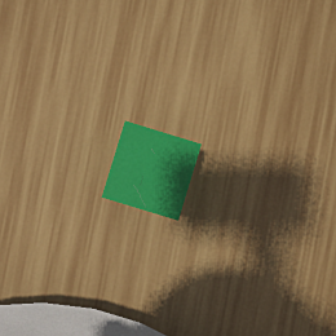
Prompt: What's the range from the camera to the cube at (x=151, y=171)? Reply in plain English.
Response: The z-distance from the camera to the cube at (x=151, y=171) is 164mm.

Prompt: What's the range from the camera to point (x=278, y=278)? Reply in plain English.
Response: The z-distance from the camera to point (x=278, y=278) is 200mm.

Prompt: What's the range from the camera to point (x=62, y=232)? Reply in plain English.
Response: The z-distance from the camera to point (x=62, y=232) is 192mm.

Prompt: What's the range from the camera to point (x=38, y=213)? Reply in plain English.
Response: The z-distance from the camera to point (x=38, y=213) is 191mm.

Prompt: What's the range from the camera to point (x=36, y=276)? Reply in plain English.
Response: The z-distance from the camera to point (x=36, y=276) is 190mm.

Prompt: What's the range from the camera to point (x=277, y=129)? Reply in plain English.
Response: The z-distance from the camera to point (x=277, y=129) is 202mm.

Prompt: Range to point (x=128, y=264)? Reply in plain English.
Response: The image puts point (x=128, y=264) at a depth of 194mm.

